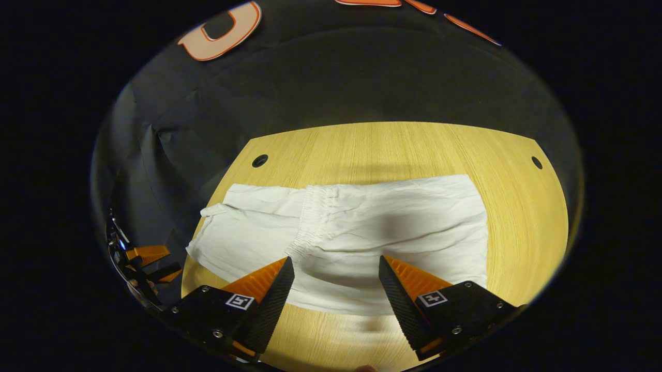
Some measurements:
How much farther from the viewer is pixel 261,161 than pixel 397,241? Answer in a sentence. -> From the viewpoint, pixel 261,161 is farther than pixel 397,241 by approximately 313 millimeters.
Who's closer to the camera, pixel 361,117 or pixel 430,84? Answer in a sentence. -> Of pixel 430,84 and pixel 361,117, the one nearer the lens is pixel 430,84.
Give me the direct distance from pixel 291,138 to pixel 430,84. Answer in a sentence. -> Measured point to point, pixel 291,138 and pixel 430,84 are 472 millimeters apart.
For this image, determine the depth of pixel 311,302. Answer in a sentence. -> The distance between the lens and pixel 311,302 is 192 millimeters.
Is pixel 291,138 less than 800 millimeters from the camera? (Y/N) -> Y
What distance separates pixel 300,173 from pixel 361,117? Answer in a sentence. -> The distance separating pixel 300,173 and pixel 361,117 is roughly 250 millimeters.
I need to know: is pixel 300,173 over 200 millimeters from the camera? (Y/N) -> Y
